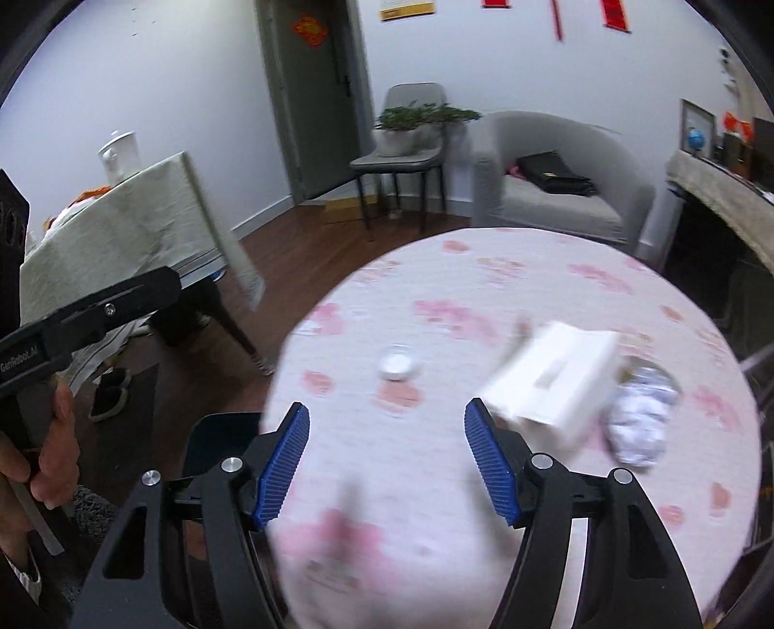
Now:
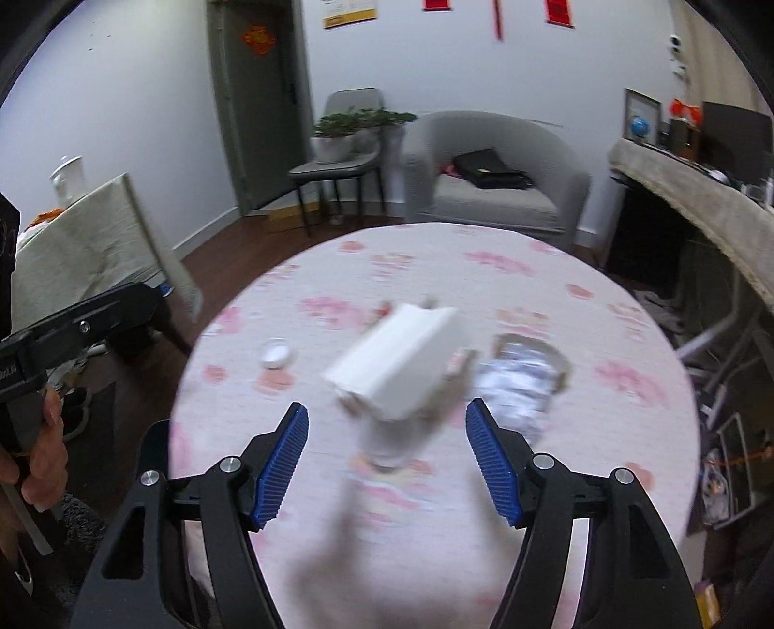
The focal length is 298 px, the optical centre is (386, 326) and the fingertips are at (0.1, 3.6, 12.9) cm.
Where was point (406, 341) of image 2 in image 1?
[576, 365]
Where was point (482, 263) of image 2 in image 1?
[587, 277]
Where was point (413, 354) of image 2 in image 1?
[591, 380]
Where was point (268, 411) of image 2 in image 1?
[395, 432]
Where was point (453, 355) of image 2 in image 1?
[609, 380]
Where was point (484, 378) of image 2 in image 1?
[627, 402]
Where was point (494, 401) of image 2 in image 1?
[637, 425]
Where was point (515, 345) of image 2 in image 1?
[648, 370]
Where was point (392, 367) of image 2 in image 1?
[576, 394]
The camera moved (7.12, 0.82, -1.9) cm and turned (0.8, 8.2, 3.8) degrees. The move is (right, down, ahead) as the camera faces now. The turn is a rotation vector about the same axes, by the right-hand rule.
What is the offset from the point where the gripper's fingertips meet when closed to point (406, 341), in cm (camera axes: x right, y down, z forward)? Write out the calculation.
Same point in image 1: (576, 365)
Lens distortion: too large to triangulate
Depth by eye: about 15.9 cm
Right of the camera = (x - centre x) * depth / focal length = (406 - 386) * 15.9 / 298 = 1.1 cm
Down from the camera = (y - centre y) * depth / focal length = (341 - 326) * 15.9 / 298 = 0.8 cm
Offset = (right, down, depth) - fingertips = (1.1, 0.8, 15.9) - (0.1, 3.6, 12.9) = (1.0, -2.8, 3.0) cm
Is that point where the fingertips would close? no
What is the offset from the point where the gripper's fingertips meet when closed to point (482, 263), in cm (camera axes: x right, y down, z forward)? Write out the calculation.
Same point in image 1: (587, 277)
Lens distortion: too large to triangulate
Depth by eye: about 32.6 cm
Right of the camera: about 11.0 cm
Down from the camera: about -7.3 cm
Offset = (right, down, depth) - fingertips = (11.0, -7.3, 32.6) - (0.1, 3.6, 12.9) = (10.9, -10.9, 19.7) cm
Is that point where the fingertips would close? no
